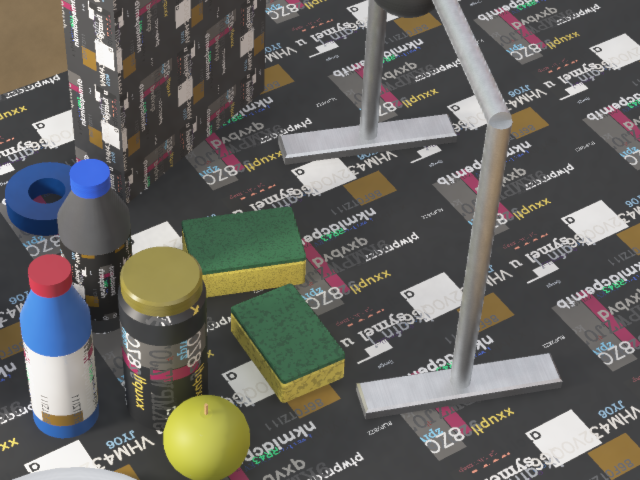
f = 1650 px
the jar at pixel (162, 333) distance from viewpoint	118 cm
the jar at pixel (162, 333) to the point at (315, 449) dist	16 cm
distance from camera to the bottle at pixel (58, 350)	118 cm
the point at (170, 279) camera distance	117 cm
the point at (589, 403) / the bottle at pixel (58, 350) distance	42 cm
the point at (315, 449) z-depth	126 cm
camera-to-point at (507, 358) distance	133 cm
